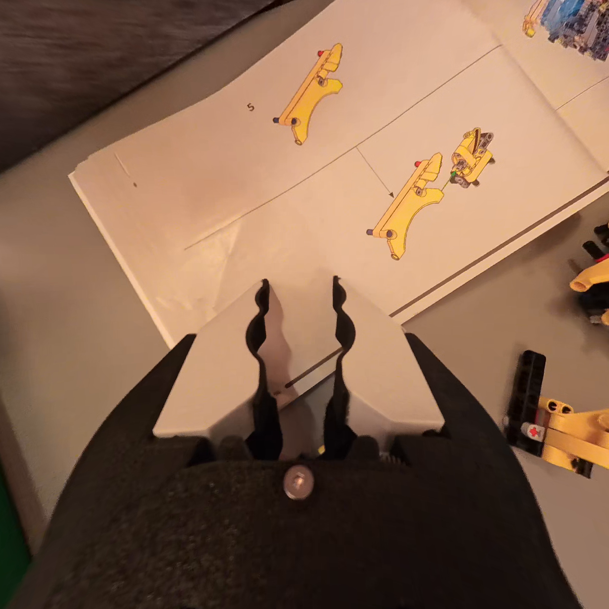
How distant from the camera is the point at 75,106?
0.508ft

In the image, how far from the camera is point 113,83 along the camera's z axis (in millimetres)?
158

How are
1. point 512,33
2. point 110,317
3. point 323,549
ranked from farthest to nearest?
point 512,33 → point 110,317 → point 323,549

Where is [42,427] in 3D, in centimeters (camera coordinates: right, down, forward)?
(-14.6, 6.8, 14.2)

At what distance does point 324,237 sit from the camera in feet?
0.52

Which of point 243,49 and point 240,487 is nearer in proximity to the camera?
point 240,487

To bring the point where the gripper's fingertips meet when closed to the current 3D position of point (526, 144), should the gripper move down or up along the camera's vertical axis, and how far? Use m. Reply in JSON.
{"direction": "up", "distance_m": 0.087}

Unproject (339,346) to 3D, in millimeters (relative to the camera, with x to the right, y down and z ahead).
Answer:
(21, 25, 151)

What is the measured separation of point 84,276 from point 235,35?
0.19 m

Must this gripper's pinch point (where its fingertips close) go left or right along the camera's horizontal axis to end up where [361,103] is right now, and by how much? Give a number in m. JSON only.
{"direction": "right", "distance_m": 0.036}

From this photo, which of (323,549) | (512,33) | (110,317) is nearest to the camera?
(323,549)

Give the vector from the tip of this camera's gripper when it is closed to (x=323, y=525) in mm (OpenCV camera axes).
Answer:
(3, 53, -108)

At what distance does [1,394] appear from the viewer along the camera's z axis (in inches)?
5.65

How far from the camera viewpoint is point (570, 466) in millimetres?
127

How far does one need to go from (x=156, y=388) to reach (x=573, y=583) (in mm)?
242

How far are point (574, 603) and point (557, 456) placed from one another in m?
0.13

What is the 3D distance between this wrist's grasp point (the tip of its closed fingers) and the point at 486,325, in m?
0.12

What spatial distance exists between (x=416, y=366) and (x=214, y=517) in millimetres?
65

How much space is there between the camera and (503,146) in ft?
0.53

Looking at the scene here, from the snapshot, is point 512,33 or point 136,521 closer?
point 136,521

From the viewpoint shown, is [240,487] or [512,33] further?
[512,33]

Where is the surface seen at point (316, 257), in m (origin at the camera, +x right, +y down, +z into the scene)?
(0.008, -0.029, 0.158)

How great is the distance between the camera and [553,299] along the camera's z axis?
6.46 inches

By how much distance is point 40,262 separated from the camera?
154 mm

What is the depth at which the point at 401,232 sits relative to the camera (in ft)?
0.52

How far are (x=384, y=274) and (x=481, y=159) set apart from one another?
96 mm

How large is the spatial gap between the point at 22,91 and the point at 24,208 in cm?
6.3
